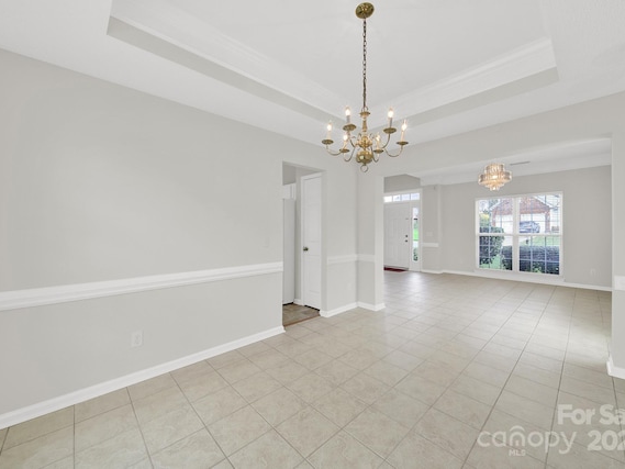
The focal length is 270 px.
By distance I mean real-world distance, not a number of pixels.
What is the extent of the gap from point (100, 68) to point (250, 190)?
1.65 m

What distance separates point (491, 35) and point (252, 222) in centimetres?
290

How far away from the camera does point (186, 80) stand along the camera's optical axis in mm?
2360

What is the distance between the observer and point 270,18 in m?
2.04

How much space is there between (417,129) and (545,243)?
5.63m

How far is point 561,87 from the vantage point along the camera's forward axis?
7.71 feet

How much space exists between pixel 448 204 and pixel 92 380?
853 cm

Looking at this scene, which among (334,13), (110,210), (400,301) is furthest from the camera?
(400,301)

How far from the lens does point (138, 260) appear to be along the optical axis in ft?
8.30

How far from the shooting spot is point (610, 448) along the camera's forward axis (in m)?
1.66

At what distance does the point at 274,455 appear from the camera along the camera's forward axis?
1.69m

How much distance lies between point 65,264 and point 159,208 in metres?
0.82

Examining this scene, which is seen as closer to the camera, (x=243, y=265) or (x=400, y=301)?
(x=243, y=265)

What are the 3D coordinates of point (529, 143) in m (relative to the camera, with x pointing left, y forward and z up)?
(-2.41, 2.92, 1.01)

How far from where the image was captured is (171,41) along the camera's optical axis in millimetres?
2098

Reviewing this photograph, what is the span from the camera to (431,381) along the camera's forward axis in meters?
2.44

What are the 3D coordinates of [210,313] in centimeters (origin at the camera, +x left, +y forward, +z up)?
(111, 298, -87)

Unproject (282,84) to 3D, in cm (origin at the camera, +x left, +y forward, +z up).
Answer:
(30, 279, 155)

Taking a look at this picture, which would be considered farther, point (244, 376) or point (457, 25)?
point (244, 376)

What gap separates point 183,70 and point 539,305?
6202mm

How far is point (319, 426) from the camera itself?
1.92m

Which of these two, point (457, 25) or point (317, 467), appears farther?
point (457, 25)

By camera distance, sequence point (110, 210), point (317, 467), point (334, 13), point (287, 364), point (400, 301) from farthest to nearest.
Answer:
1. point (400, 301)
2. point (287, 364)
3. point (110, 210)
4. point (334, 13)
5. point (317, 467)
